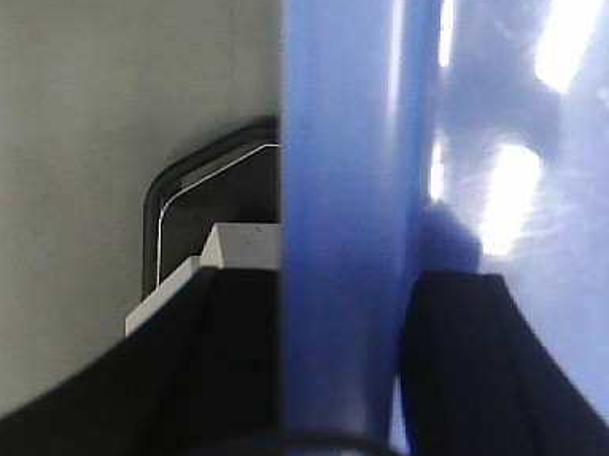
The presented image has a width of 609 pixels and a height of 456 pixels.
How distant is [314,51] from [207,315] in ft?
0.122

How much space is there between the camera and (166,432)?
8.2cm

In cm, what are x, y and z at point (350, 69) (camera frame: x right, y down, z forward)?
(0.6, -2.2, 10.4)

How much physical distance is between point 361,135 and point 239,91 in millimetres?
1096

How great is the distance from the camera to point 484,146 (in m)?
0.137

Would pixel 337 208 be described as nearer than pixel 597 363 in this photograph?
Yes

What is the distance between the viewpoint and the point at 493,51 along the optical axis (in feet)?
0.430

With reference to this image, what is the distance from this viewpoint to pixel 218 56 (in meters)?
1.132

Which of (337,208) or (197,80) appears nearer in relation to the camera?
(337,208)

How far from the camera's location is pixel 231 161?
1.070m

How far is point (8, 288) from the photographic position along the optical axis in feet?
3.127

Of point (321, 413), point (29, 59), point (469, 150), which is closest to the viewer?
point (321, 413)

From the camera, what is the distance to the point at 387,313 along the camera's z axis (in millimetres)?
110

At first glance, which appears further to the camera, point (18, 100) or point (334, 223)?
point (18, 100)

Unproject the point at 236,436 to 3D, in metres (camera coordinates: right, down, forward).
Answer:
(-0.007, 0.023, 0.088)

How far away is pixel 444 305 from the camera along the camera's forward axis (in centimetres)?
10.5

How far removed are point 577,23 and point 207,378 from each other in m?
0.088

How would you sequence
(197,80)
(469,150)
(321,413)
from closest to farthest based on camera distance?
1. (321,413)
2. (469,150)
3. (197,80)

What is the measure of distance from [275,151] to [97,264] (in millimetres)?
277

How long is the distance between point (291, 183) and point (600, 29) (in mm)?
67

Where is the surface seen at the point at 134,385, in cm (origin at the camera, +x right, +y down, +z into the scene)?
(-1.8, 1.6, 8.5)

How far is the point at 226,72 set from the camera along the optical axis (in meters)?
1.154

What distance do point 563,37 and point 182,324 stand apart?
82 millimetres
